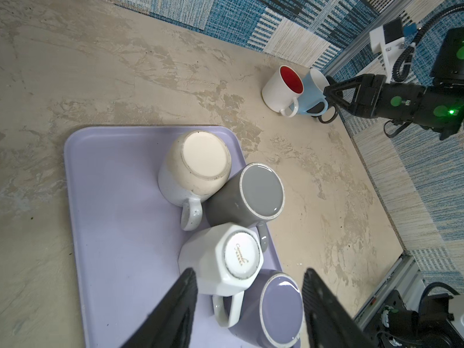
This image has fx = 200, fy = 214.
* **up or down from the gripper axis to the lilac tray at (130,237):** down
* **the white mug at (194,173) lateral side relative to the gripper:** left
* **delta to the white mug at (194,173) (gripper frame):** left 3 in; down 1 in; forward 6 in
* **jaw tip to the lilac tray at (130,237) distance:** 9 in
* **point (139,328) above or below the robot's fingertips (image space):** below
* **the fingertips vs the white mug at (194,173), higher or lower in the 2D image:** lower
